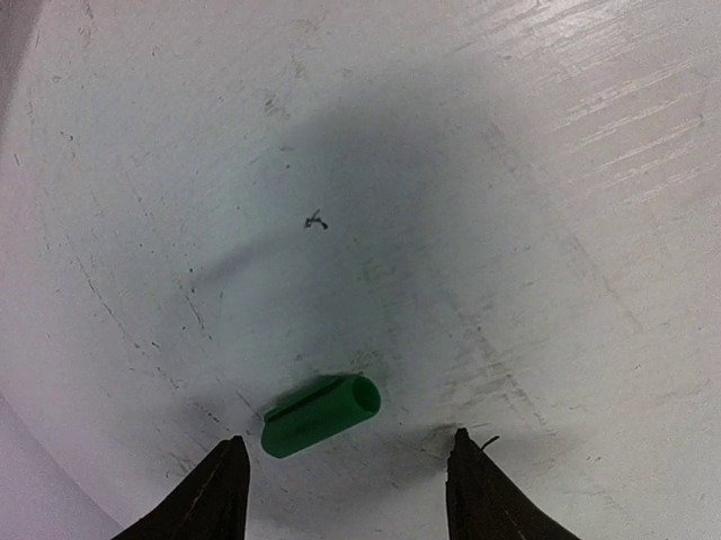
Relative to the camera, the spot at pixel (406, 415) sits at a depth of 9.6 centimetres.
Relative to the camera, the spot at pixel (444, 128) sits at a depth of 6.4 centimetres.
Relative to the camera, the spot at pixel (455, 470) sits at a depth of 9.2 centimetres.
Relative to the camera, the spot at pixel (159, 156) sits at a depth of 8.6 centimetres.
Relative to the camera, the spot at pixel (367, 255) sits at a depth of 7.9 centimetres.
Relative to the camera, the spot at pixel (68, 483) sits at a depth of 36.4 centimetres.
